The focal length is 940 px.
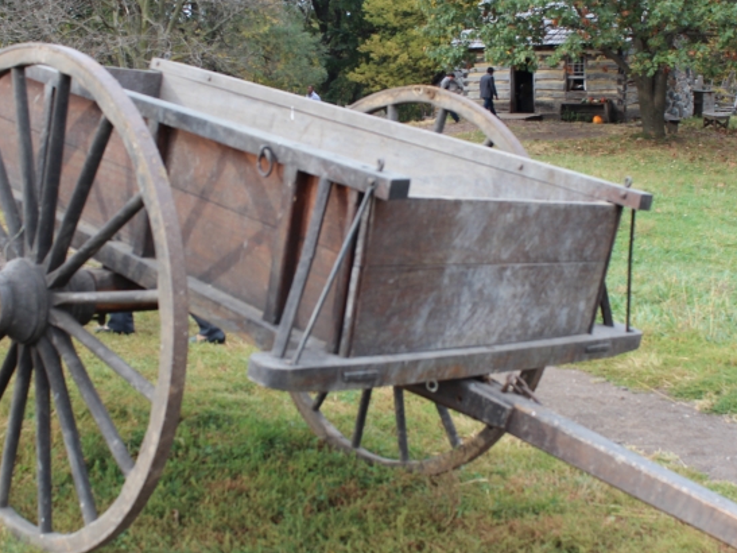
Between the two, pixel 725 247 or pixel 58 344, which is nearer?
pixel 58 344

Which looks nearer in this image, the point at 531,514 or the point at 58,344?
the point at 58,344

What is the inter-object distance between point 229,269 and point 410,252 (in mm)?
616

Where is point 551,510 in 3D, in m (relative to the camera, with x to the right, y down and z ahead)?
(0.73, 0.94, 3.79)

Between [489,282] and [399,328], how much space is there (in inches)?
13.1

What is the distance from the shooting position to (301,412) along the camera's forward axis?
4.48m

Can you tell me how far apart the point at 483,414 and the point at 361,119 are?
60.6 inches

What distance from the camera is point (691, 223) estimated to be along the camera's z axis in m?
10.7

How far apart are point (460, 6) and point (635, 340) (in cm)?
1694

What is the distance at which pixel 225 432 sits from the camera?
4.36 metres

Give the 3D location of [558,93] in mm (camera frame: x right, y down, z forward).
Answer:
(4979, -4790, 24653)

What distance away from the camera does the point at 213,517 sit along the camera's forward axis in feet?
11.5

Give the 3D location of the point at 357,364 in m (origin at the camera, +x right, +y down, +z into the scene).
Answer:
(-0.03, 0.23, 2.47)

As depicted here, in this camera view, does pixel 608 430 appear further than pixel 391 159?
Yes

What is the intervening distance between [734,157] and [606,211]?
1561cm

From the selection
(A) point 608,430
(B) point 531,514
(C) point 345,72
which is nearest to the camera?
(B) point 531,514

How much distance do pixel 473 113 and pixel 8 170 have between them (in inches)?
73.1

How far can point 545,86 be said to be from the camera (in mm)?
24908

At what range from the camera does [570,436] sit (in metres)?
2.60

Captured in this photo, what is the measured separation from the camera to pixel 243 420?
4.50m

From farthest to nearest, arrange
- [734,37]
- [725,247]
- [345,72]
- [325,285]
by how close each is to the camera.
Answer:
1. [345,72]
2. [734,37]
3. [725,247]
4. [325,285]

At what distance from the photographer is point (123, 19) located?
19949 mm

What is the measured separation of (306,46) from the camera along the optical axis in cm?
2930
